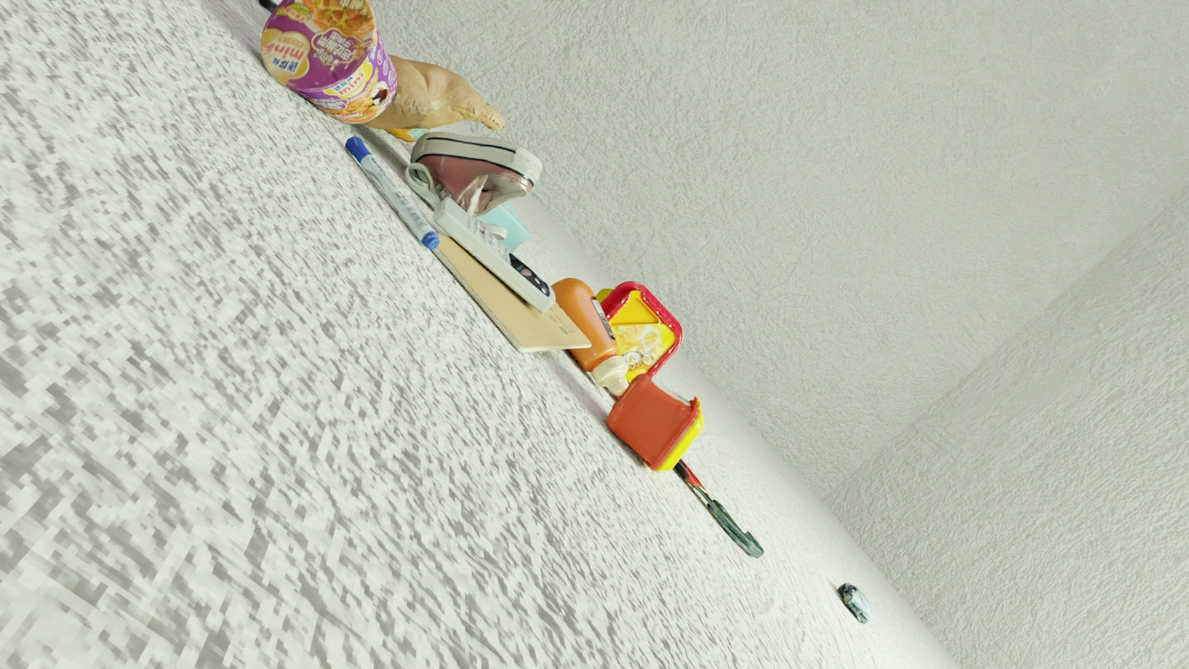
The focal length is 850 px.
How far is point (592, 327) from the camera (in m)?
0.94
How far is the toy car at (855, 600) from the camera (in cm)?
136.8
